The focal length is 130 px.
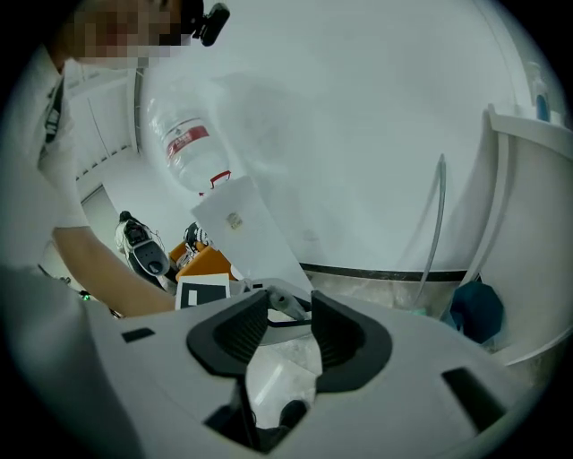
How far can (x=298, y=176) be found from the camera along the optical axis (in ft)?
1.988

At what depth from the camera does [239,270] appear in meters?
0.573

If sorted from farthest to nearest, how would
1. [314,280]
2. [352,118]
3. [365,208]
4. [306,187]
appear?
1. [314,280]
2. [306,187]
3. [365,208]
4. [352,118]

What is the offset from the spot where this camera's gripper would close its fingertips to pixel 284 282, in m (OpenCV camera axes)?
(0.002, 0.045, 0.109)

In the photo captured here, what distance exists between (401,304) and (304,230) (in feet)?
2.315

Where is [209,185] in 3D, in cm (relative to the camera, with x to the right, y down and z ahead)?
(-34.0, -17.1, 52.9)

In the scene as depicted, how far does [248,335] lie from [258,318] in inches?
0.64

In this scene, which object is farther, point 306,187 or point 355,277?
point 355,277

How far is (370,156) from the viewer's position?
1.319ft

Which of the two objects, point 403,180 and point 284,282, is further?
point 403,180

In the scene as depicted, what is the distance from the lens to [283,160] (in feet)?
1.939

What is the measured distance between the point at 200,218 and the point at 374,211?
2.310ft

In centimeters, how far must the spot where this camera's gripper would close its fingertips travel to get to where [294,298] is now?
11.2

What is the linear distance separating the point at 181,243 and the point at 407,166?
300.6 cm

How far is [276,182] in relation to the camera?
694mm

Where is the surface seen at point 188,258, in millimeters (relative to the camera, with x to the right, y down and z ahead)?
(-1389, 482, 1627)

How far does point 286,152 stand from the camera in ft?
1.835

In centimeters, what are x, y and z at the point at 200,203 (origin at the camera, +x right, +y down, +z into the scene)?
(-32.7, -8.1, 46.0)

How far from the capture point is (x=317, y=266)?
98.9cm

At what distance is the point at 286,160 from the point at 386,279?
2.950ft

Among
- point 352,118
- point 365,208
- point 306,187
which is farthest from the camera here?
point 306,187

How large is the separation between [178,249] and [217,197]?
2.389 metres

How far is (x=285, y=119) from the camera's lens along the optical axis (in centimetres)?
46.4

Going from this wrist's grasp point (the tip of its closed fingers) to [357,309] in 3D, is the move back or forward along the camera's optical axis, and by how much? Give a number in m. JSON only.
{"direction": "back", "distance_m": 0.038}

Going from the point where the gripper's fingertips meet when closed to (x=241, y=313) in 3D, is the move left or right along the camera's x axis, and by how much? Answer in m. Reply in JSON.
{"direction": "left", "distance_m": 0.022}

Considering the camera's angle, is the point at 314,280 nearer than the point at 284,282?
No

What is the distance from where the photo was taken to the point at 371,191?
1.563 feet
